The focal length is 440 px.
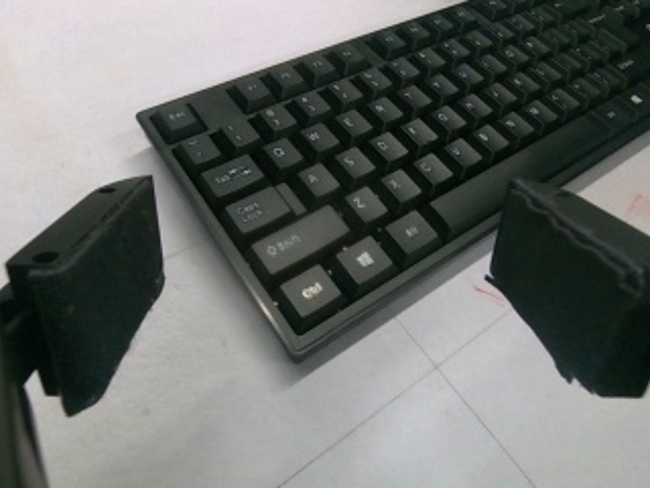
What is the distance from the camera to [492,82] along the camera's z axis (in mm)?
233

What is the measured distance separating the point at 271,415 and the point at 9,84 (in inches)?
8.12

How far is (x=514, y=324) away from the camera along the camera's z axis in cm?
17.7

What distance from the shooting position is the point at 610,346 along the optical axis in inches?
2.91

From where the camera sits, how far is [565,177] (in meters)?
0.208

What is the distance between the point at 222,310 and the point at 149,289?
70 mm

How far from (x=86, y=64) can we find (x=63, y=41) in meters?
0.025

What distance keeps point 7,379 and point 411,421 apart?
0.416ft

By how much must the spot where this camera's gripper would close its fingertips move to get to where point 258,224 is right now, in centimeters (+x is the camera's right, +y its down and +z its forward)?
(-2.3, -0.2, 5.5)

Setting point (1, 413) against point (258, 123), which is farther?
point (258, 123)

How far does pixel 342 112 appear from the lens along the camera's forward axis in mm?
205

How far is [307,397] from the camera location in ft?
0.487

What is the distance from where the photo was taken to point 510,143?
21.2 cm

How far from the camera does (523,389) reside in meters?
0.163

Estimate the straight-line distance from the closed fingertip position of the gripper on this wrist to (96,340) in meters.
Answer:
0.055

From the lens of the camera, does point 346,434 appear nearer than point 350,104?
Yes

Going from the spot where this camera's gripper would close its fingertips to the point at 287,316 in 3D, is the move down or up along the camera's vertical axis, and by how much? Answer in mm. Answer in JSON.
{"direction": "down", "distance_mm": 29}

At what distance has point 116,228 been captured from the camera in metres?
0.081

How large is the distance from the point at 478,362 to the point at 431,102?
0.400 ft

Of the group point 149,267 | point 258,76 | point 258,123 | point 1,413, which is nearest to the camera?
point 1,413

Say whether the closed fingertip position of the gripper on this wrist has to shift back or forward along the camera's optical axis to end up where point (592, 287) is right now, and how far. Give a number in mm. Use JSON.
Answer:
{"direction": "back", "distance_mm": 31}

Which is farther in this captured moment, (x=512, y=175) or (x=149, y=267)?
(x=512, y=175)

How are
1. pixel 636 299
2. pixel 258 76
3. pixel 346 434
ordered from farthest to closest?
pixel 258 76
pixel 346 434
pixel 636 299

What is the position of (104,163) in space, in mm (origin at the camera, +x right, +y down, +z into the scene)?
(-99, -36, 192)

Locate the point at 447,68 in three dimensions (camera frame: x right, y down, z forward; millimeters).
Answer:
(65, -93, 237)

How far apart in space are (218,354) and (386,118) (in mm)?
126

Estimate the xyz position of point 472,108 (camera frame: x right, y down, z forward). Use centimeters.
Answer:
(7.0, -6.5, 21.5)
